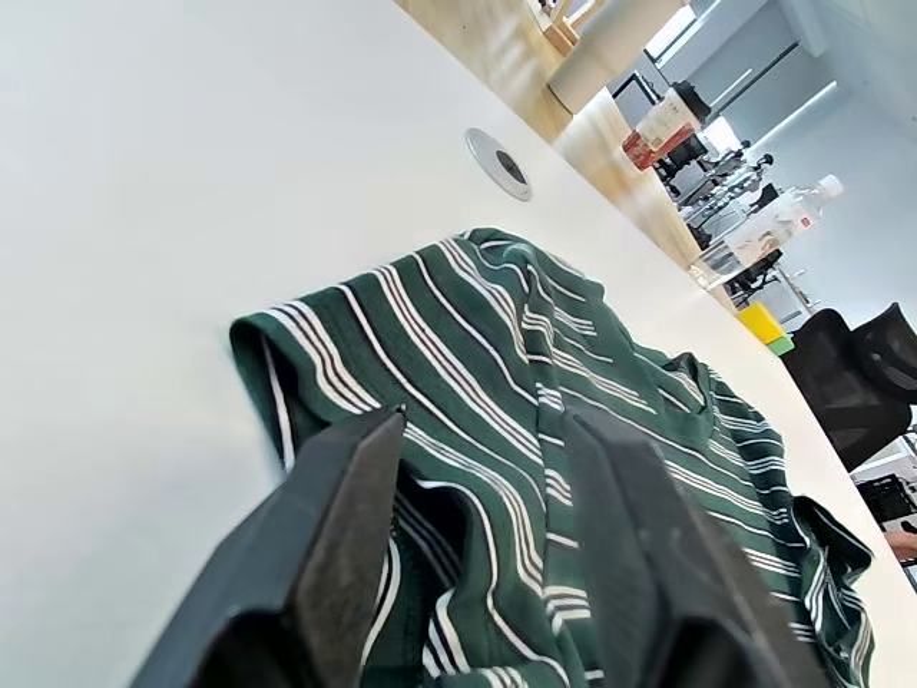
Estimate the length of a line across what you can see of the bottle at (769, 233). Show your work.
Actual size ≈ 5.6 cm
Opposite edges: (755, 213), (778, 246)
Apparent size = sqrt((778 - 755)^2 + (246 - 213)^2) = 40 px
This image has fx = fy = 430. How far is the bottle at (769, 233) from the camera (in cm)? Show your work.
Depth = focal length * actual size / apparent size = 430 * 5.6 / 40 = 60.2 cm
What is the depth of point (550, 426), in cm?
17.8
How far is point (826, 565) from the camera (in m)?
0.279
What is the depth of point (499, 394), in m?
0.166
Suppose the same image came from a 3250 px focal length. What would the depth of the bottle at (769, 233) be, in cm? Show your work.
Depth = focal length * actual size / apparent size = 3250 * 5.6 / 40 = 455.0 cm
